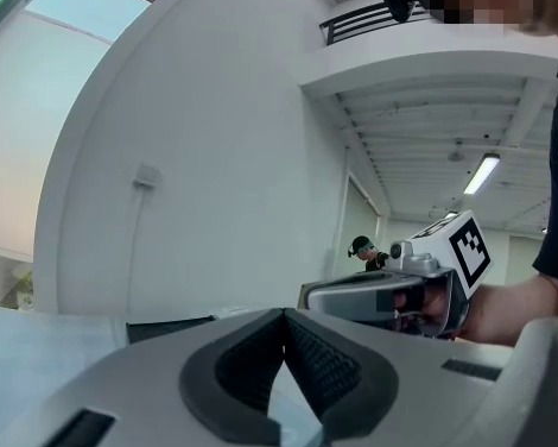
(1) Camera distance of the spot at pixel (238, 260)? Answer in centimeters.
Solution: 103.4 cm
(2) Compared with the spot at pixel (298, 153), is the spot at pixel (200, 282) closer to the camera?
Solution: yes
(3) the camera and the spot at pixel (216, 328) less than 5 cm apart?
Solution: no
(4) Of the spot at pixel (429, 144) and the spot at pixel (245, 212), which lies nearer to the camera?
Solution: the spot at pixel (245, 212)
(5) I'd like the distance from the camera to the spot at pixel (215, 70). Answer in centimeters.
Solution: 78.3 cm
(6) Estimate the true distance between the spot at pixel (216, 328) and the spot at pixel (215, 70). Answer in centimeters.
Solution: 118.4 cm
